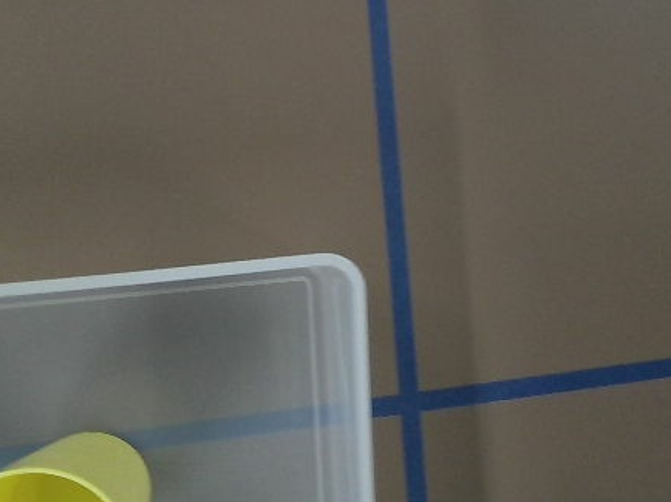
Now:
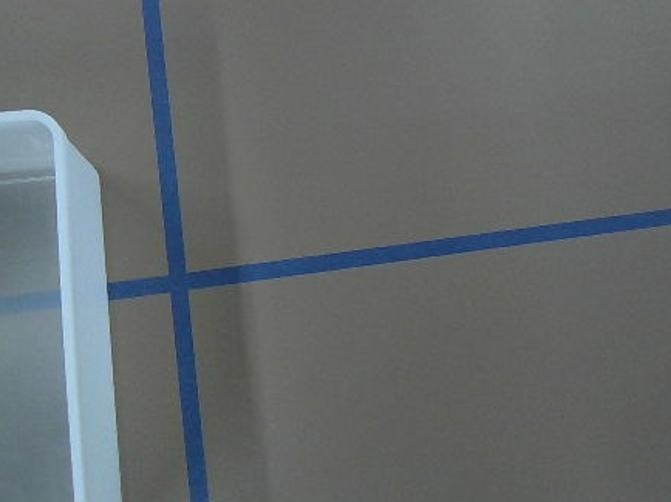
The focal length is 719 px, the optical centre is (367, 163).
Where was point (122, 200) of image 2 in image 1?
hidden
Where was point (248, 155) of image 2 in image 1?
[488, 255]
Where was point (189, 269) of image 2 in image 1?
[421, 388]
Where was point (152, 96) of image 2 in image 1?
[381, 185]
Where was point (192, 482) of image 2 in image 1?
out of view
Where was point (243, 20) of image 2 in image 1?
[483, 96]
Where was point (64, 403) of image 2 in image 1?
out of view
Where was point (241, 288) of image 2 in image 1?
[479, 410]
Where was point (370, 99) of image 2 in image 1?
[623, 191]
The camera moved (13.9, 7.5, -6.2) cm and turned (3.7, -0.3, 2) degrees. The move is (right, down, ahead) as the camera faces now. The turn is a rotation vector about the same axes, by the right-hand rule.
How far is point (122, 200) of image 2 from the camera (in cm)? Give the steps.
In image 1: hidden, so can't triangulate
Estimated depth: about 42.1 cm
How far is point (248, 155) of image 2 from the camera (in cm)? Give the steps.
In image 1: (488, 255)
Lens distortion: small
Corrected for the turn = (488, 255) rotated by (-3.7, 0.3, -2) degrees = (497, 298)
Parallax in x = 497 - 248 = 249 px
Pixels from centre = 497 - 367 = 130 px
Depth = (focal length * move right - pixels from centre * move ahead) / parallax = (719 * 13.9 - 130 * (-6.2)) / 249 = (9994.1 - (-806)) / 249 = 10800.1 / 249 = 43.4 cm
